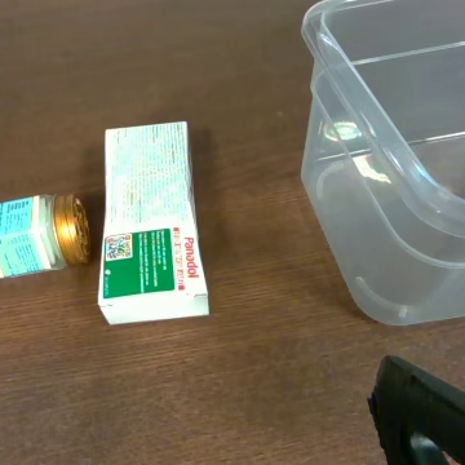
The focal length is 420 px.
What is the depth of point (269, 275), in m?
0.225
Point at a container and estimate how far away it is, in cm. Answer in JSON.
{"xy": [444, 163], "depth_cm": 25.6}
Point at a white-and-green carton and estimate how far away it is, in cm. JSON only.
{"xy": [151, 286], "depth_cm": 19.7}
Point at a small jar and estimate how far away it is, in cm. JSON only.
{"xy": [34, 230], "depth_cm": 21.2}
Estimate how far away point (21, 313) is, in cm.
22.5
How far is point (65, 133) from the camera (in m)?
0.306
